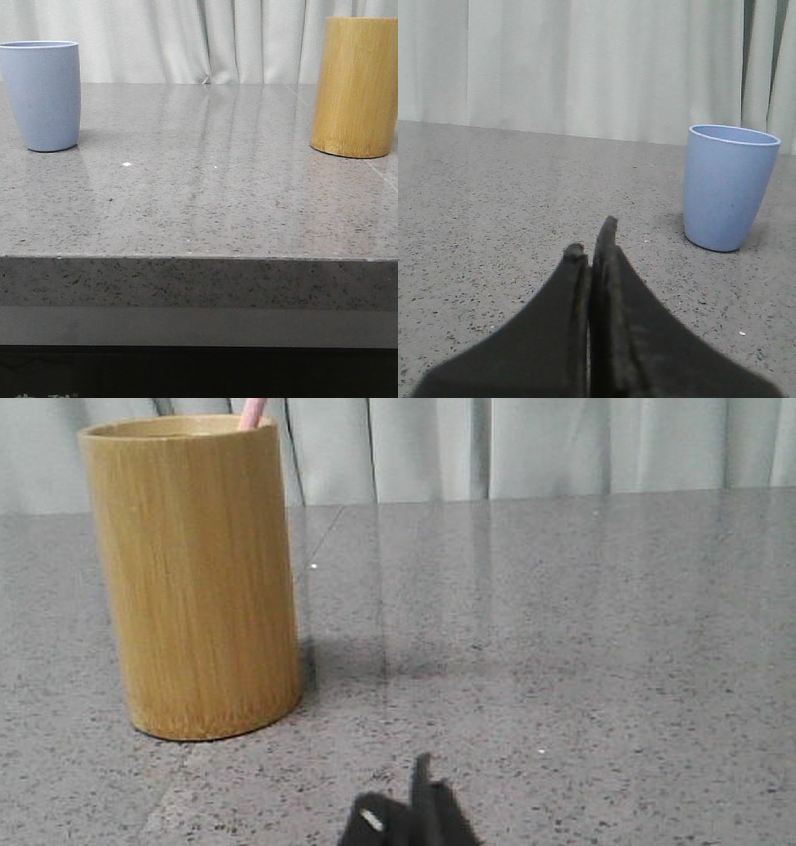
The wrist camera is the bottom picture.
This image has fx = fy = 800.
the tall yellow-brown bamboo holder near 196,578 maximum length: 14.9 centimetres
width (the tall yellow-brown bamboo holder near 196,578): 7.5 centimetres
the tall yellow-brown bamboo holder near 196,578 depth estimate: 32.2 centimetres
